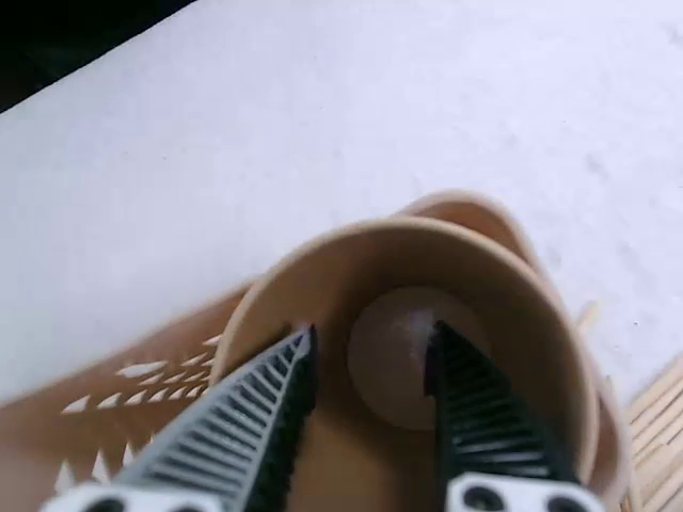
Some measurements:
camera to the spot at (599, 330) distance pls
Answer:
Around 8.9 inches.
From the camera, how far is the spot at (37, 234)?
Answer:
It's about 9.8 inches away.
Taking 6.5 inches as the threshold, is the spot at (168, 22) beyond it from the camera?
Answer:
Yes.
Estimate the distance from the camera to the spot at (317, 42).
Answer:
It's about 9.6 inches away.
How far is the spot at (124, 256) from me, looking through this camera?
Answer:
Somewhere near 9.7 inches.
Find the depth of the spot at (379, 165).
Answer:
I'd estimate 9.4 inches.
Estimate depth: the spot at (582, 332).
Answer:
The depth is 9.0 inches.
